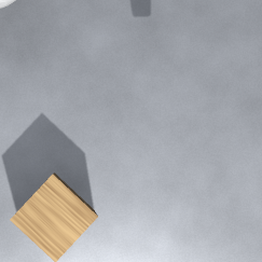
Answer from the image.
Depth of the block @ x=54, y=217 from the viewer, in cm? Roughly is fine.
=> About 21 centimeters from the camera.
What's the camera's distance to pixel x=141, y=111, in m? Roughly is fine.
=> Somewhere near 0.25 meters.
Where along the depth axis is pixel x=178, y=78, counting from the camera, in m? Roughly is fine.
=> 0.26 meters, roughly.
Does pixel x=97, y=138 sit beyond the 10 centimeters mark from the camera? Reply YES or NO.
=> YES.
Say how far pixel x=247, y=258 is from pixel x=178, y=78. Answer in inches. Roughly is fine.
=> Approximately 4 inches.
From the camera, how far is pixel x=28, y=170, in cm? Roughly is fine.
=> It's roughly 24 centimeters from the lens.
